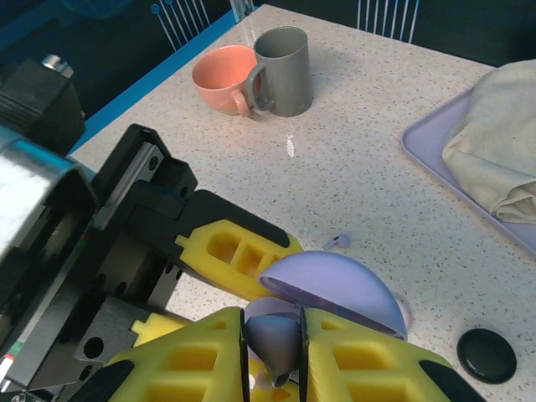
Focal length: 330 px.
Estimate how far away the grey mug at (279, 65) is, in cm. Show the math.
Real size ≈ 13.1 cm
Edge pixels: (279, 28), (279, 115)
Size in the image = 115 − 28 = 87 px
Depth = focal length × real size ÷ size in the image = 330 × 13.1 ÷ 87 = 49.7 cm
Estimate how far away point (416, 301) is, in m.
0.363
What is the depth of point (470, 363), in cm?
30.9
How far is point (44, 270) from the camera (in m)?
0.095
